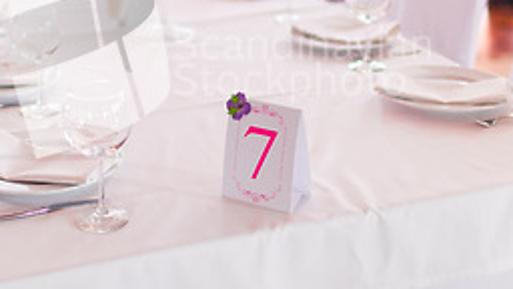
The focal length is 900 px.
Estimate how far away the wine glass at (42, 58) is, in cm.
191.8
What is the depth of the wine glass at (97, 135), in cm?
112.3
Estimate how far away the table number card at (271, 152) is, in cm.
116.4
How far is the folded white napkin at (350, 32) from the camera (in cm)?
189.0
